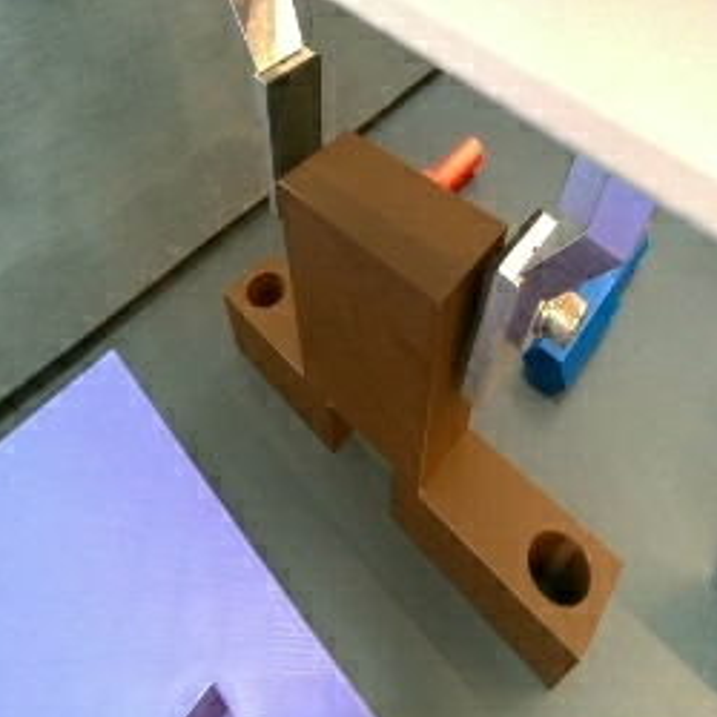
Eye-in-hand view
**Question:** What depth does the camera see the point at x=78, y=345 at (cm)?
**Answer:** 24.1

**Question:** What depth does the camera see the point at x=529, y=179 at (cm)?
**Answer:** 30.0

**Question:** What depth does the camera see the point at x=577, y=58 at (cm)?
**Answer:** 6.3

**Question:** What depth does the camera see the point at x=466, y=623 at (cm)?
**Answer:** 16.4

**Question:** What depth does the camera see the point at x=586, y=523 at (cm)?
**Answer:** 18.1

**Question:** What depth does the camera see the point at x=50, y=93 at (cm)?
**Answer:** 22.7

